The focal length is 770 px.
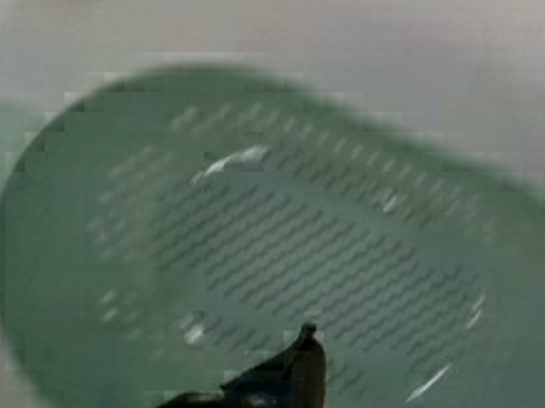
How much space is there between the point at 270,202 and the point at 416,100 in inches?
2.49

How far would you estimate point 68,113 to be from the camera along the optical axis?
0.272 metres

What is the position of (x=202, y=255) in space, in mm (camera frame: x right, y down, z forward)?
(-24, 17, 265)

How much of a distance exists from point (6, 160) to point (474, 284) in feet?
0.544

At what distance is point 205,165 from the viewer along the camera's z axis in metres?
0.266

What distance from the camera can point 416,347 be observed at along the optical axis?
0.260 m

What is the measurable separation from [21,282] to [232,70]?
0.338 ft

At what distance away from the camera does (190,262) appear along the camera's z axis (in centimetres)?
26.5

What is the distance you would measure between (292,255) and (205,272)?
0.030 metres

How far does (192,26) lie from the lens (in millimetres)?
274

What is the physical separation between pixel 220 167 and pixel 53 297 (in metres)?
0.072

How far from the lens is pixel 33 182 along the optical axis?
0.895 ft

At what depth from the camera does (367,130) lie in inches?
10.44

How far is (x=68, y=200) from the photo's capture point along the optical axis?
0.270 m

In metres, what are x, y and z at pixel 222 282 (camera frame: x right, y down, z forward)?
(-0.017, 0.027, 0.265)

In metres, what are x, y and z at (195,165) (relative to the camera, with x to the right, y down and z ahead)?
(-0.026, -0.013, 0.266)

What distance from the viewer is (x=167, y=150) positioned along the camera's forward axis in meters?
0.267

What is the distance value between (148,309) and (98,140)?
60 mm
